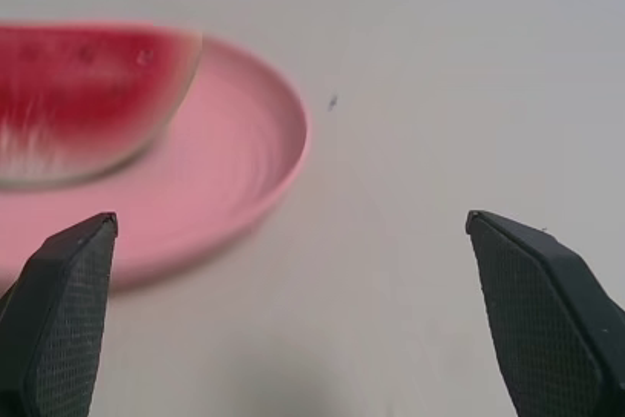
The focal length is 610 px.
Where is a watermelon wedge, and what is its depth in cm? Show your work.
Location: (16, 94)
Edge pixels: (14, 187), (18, 24)
Span in the image = √((18 - 14)² + (187 - 24)²) = 163 px
Physical span ≈ 6.5 cm
Distance = focal length × physical span / span in the image = 610 × 6.5 / 163 = 24.3 cm
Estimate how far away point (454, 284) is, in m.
0.234
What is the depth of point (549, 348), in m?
0.093
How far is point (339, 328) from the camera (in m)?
0.216
